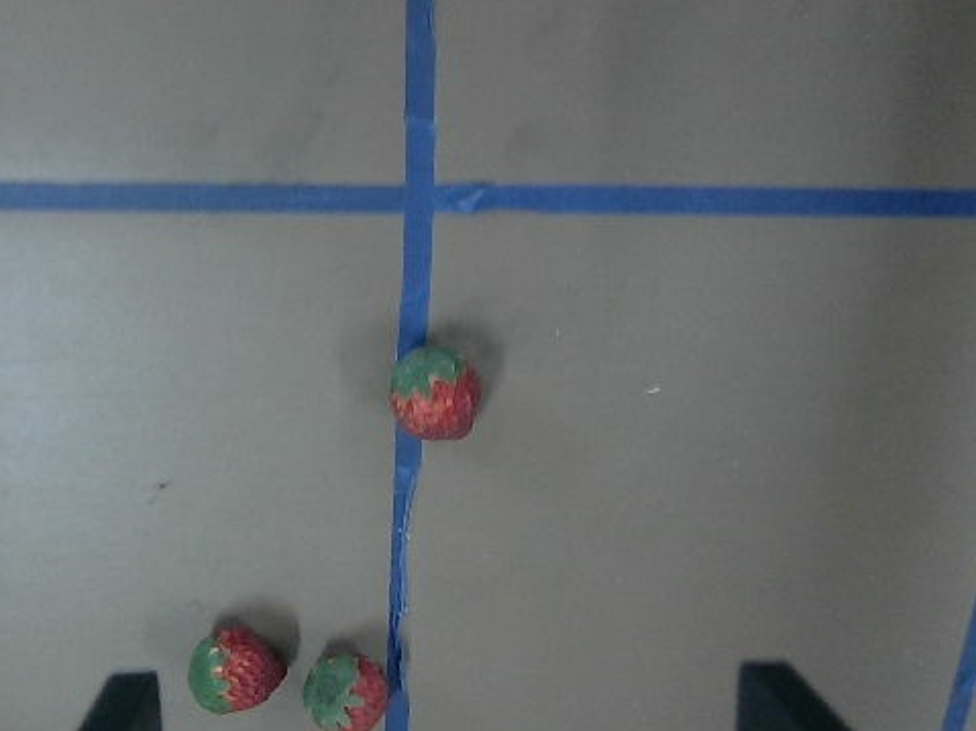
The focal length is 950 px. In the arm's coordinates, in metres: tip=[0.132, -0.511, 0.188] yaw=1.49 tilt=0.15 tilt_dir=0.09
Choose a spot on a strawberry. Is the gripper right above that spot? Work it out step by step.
Strawberry: at (435, 383)
Going straight down, the gripper lands at: (398, 393)
Offset right in the picture ≈ 0.013 m
Offset up in the picture ≈ 0.004 m
Picture right, in the arm's axes = (cos(yaw), sin(yaw)) = (cos(1.49), sin(1.49)) = (0.081, 0.997)
Picture up, in the arm's axes = (-sin(yaw), cos(yaw)) = (-0.997, 0.081)
Move = offset right × picture right + offset up × picture up = 0.013 × (0.081, 0.997) + 0.004 × (-0.997, 0.081) = (-0.003, 0.013) m
Target = tip + move = (0.132, -0.511) + (-0.003, 0.013) = (0.129, -0.498) m
Length of the move = √((-0.003)² + 0.013²) = 0.013 m
Lined up (within 0.02 m)? 0.013 < 0.02, so yes
